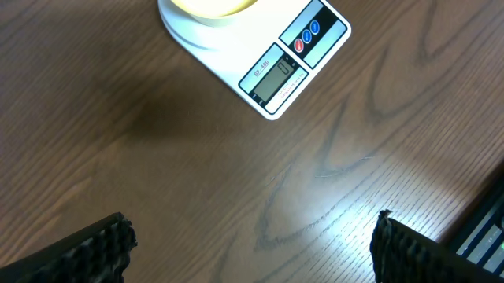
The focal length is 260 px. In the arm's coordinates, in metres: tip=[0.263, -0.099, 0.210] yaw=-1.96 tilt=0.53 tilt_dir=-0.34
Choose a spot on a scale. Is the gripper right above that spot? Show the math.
Scale: pixel (266, 52)
Spot straight below the gripper: (257, 182)
Error right in the image ≈ 0.009 m
Error up in the image ≈ 0.152 m
Image right, in the arm's axes = (cos(yaw), sin(yaw)) = (cos(-1.96), sin(-1.96)) = (-0.379, -0.925)
Image up, in the arm's axes = (-sin(yaw), cos(yaw)) = (0.925, -0.379)
Move = error right * image right + error up * image up = 0.009 * (-0.379, -0.925) + 0.152 * (0.925, -0.379) = (0.137, -0.066) m
New position = tip + move = (0.263, -0.099) + (0.137, -0.066) = (0.400, -0.165) m
Length of the move = sqrt(0.137^2 + (-0.066)^2) = 0.152 m
Lined up (within 0.02 m)? 0.152 >= 0.02, so no
